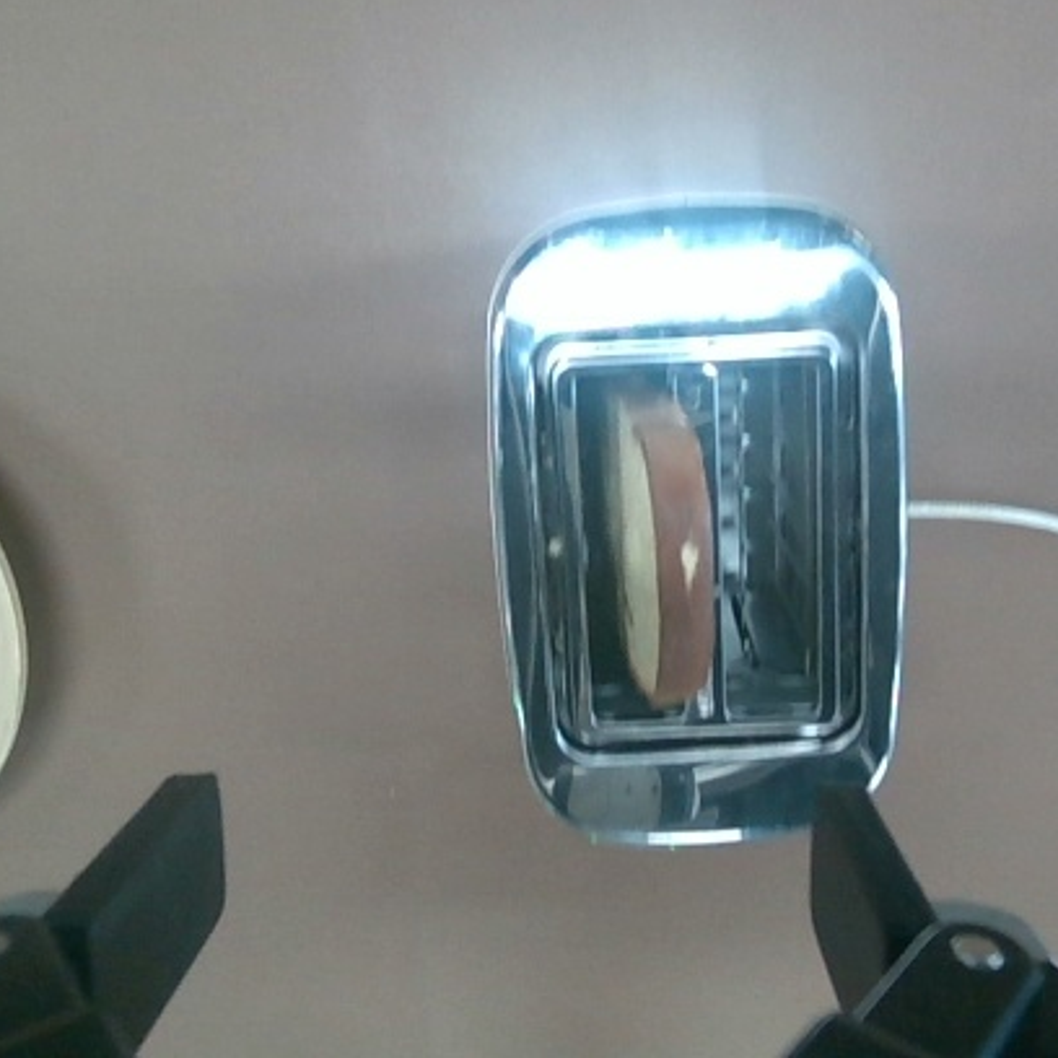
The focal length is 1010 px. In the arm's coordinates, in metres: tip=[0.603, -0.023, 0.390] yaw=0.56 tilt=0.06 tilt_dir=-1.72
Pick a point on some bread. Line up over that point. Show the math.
Bread: pixel (659, 514)
Going straight down, the gripper lands at: (581, 506)
Gap right in the image ≈ 0.027 m
Gap up in the image ≈ 0.009 m
Image right, in the arm's axes = (cos(yaw), sin(yaw)) = (cos(0.56), sin(0.56)) = (0.847, 0.531)
Image up, in the arm's axes = (-sin(yaw), cos(yaw)) = (-0.531, 0.847)
Move = gap right × image right + gap up × image up = 0.027 × (0.847, 0.531) + 0.009 × (-0.531, 0.847) = (0.018, 0.022) m
Goal = tip + move = (0.603, -0.023) + (0.018, 0.022) = (0.621, -0.001) m
Length of the move = √(0.018² + 0.022²) = 0.028 m
Lined up already (within 0.02 m)? 0.028 ≥ 0.02, so no
